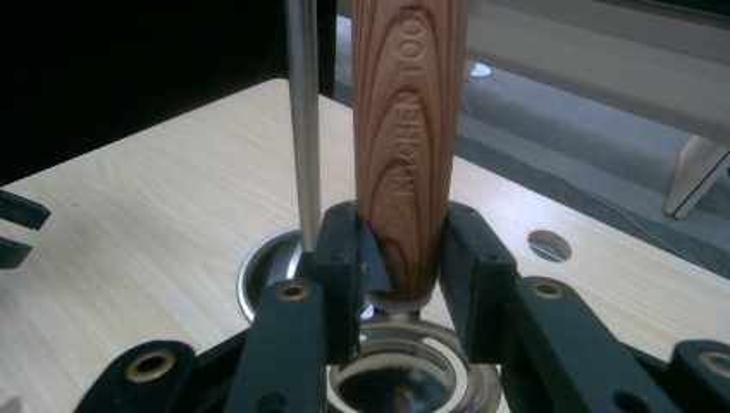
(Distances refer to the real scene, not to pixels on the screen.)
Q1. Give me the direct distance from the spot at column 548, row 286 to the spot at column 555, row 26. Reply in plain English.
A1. Straight-line distance, the spot at column 548, row 286 to the spot at column 555, row 26: 1.61 m.

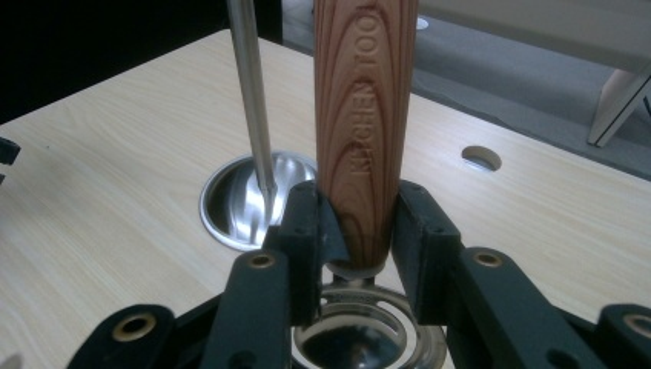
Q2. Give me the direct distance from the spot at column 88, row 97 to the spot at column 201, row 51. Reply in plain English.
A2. Straight-line distance, the spot at column 88, row 97 to the spot at column 201, row 51: 0.20 m.

